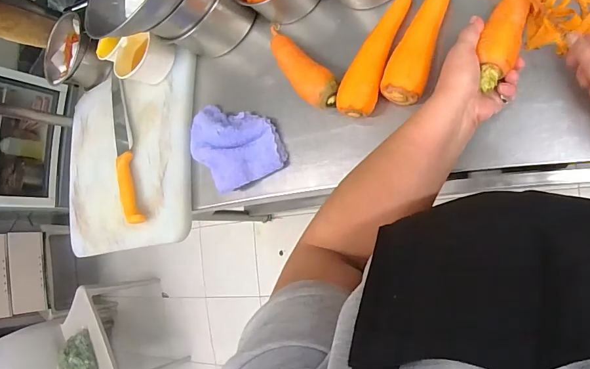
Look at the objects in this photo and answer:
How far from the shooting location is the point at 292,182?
54.9 cm

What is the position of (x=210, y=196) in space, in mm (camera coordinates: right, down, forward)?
(-135, 16, 632)

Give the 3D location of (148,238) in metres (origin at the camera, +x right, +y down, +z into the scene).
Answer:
(-0.259, 0.082, 0.663)

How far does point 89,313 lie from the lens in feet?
4.67

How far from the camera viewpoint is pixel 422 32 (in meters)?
0.45

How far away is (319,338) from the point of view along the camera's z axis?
219 millimetres

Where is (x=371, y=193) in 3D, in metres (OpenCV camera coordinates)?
(0.069, 0.008, 0.361)

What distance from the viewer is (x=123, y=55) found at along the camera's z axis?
0.68 metres

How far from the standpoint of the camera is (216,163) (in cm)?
57.8

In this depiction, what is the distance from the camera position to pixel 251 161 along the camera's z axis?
0.56 m

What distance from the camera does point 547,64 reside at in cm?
41.7

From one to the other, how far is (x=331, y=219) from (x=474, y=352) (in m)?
0.22

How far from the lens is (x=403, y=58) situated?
0.45 meters
